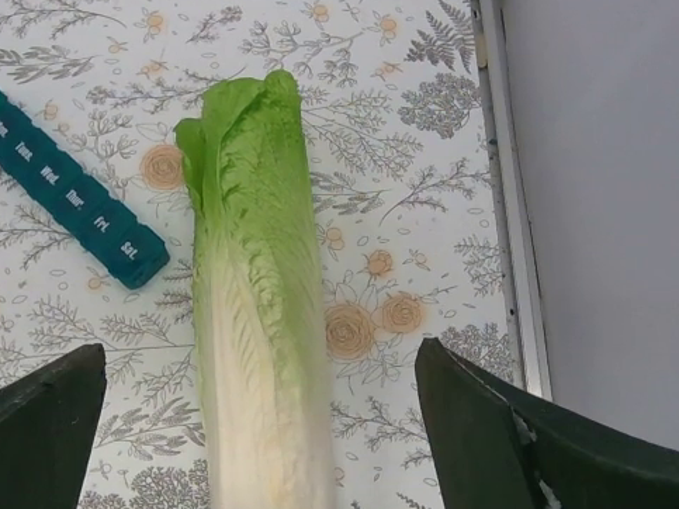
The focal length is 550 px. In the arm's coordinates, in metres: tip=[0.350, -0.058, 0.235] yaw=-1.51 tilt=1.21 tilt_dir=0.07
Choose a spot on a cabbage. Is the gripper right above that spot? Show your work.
Cabbage: at (263, 377)
Where the gripper would land: (268, 416)
Offset right in the image ≈ -0.003 m
Offset up in the image ≈ 0.020 m
Image right, in the arm's axes = (cos(yaw), sin(yaw)) = (cos(-1.51), sin(-1.51)) = (0.061, -0.998)
Image up, in the arm's axes = (-sin(yaw), cos(yaw)) = (0.998, 0.061)
Move = offset right × image right + offset up × image up = -0.003 × (0.061, -0.998) + 0.020 × (0.998, 0.061) = (0.020, 0.004) m
Goal = tip + move = (0.350, -0.058) + (0.020, 0.004) = (0.370, -0.054) m
Length of the move = √(0.020² + 0.004²) = 0.02040 m
Lined up (within 0.02 m)? 0.02040 ≥ 0.02, so no
